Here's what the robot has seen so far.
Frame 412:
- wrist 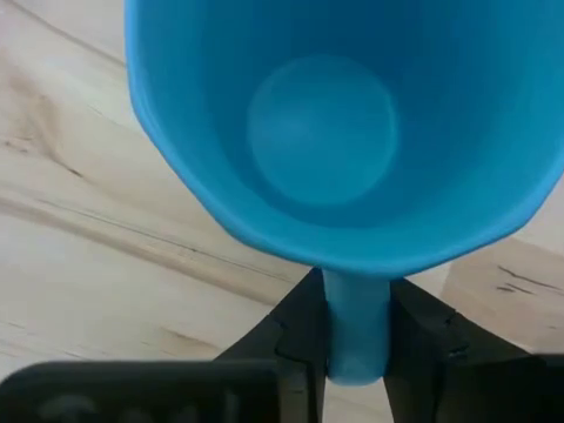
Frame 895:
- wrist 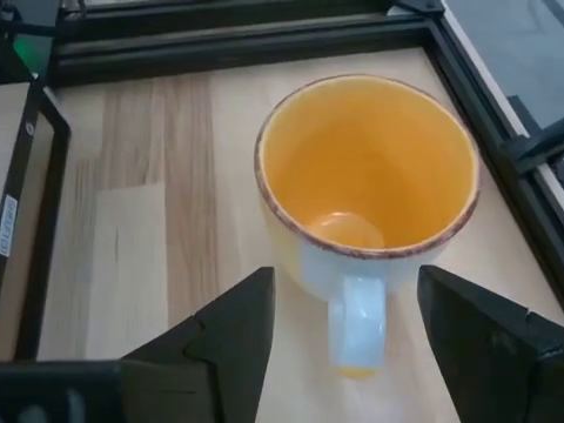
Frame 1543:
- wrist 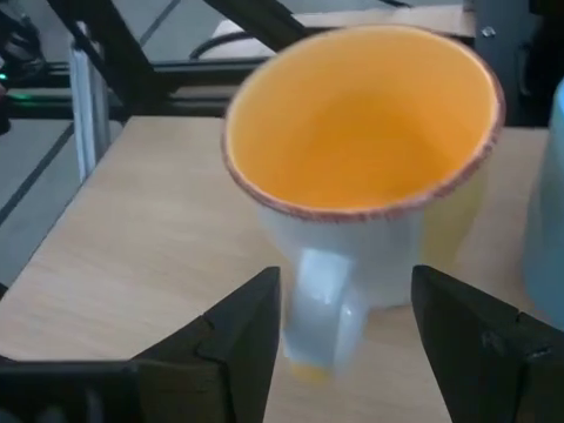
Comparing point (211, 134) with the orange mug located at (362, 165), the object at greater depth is point (211, 134).
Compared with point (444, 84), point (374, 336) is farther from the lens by 1.5 inches.
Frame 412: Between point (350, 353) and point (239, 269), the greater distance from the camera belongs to point (239, 269).
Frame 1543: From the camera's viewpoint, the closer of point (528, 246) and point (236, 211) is point (528, 246).
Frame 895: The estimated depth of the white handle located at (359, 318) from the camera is 5.4 inches.
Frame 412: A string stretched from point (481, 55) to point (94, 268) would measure 6.3 inches.
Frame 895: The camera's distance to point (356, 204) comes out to 8.7 inches.
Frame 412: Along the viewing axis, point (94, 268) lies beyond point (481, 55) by 2.5 inches.
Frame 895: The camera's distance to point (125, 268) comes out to 9.4 inches.
